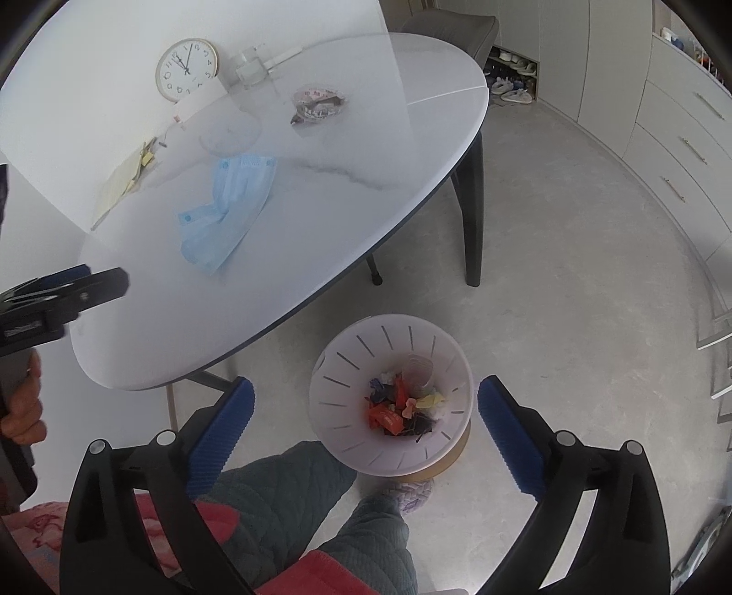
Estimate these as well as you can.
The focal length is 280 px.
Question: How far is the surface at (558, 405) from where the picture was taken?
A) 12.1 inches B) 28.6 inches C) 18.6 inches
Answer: B) 28.6 inches

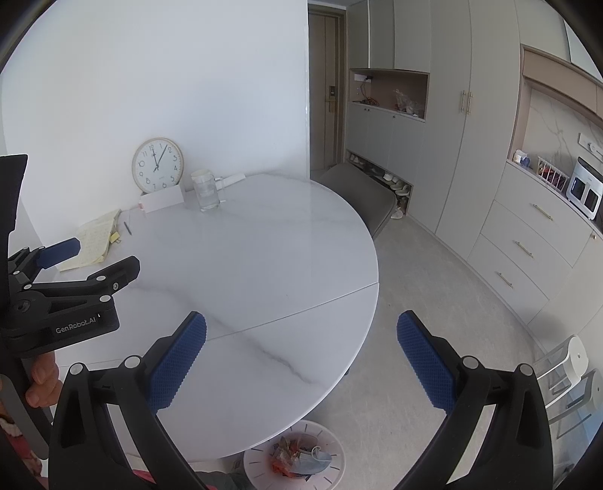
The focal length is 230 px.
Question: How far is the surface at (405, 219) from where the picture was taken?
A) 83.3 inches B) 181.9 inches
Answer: A) 83.3 inches

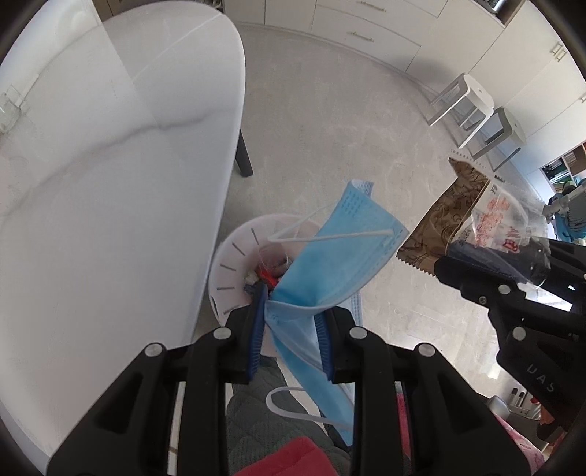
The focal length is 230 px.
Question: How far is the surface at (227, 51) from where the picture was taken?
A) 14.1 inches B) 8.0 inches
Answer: B) 8.0 inches

